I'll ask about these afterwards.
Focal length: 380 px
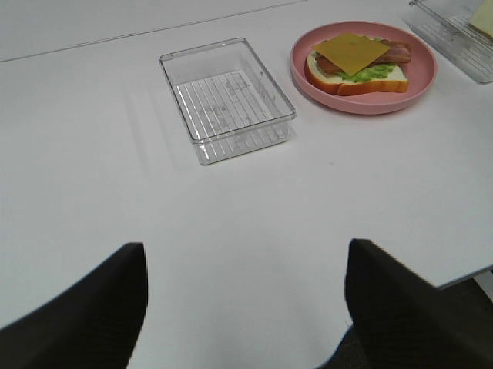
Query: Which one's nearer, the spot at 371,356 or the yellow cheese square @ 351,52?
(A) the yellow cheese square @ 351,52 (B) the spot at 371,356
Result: (B)
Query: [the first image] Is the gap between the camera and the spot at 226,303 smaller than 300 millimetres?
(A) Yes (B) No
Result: (B)
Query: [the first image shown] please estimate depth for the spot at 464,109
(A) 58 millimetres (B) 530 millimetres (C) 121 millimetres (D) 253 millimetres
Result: (B)
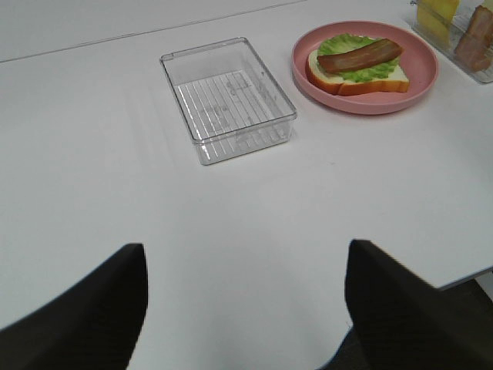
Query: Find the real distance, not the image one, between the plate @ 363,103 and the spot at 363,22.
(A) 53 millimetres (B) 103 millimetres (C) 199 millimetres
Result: (C)
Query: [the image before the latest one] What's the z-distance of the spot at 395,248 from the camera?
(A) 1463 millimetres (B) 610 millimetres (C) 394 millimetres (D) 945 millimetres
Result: (C)
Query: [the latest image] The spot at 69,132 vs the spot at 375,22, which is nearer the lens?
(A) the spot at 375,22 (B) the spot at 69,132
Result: (B)
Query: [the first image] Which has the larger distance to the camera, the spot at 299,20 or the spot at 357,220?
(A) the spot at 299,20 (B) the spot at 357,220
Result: (A)
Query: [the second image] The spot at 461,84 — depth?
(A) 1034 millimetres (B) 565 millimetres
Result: (B)
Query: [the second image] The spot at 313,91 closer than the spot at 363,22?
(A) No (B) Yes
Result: (B)
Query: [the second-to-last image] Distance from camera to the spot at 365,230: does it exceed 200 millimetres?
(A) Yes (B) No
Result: (A)
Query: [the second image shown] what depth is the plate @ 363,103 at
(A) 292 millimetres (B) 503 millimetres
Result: (B)
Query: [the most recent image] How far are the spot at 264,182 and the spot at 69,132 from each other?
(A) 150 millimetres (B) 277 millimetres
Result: (B)
